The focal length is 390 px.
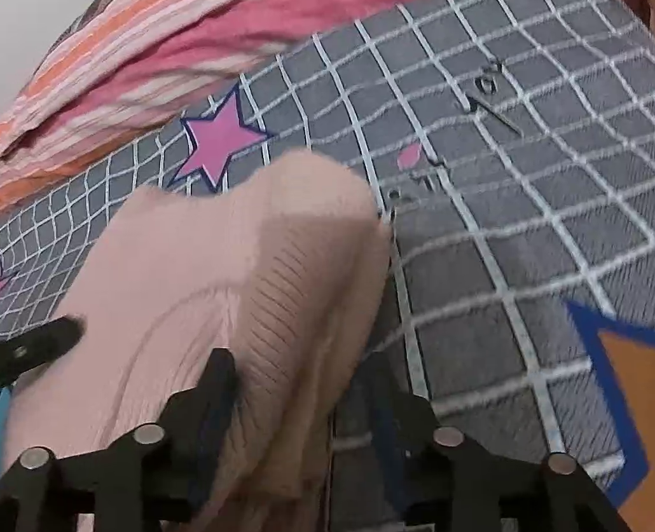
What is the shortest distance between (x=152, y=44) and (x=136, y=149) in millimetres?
133

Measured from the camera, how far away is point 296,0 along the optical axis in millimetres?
327

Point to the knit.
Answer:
[241, 288]

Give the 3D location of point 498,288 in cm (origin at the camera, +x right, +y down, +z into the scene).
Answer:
(7.2, 1.0, 15.3)

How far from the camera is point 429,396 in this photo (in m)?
0.133

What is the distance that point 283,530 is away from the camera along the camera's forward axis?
114 mm

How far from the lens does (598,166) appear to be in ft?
0.606

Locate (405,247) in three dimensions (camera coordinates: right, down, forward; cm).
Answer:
(3.9, -0.9, 19.3)

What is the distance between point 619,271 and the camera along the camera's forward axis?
0.138 meters

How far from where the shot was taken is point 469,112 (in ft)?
0.840

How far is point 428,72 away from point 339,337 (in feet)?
0.803

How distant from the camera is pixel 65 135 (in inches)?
17.21

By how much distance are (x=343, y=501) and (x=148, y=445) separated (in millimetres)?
80

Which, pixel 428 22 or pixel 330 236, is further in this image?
pixel 428 22

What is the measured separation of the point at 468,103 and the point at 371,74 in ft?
0.314

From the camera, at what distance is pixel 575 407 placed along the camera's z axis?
11.0 centimetres

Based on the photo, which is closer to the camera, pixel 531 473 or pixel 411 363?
pixel 531 473

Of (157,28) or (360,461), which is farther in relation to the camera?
(157,28)
